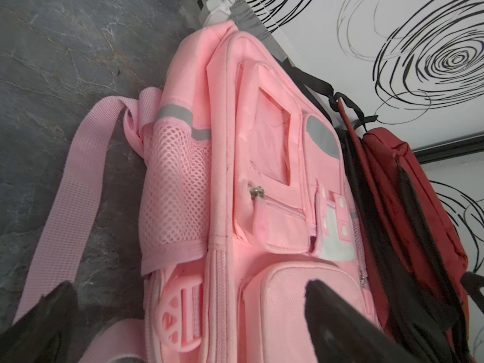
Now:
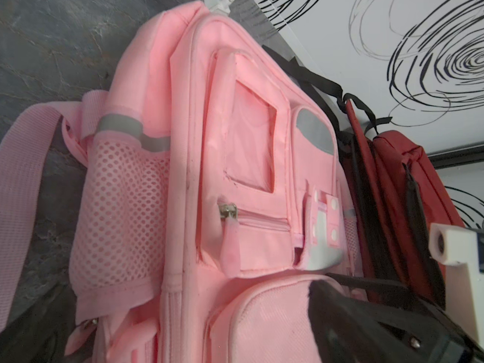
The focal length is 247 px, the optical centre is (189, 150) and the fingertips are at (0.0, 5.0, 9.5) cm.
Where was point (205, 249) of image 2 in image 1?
[238, 224]
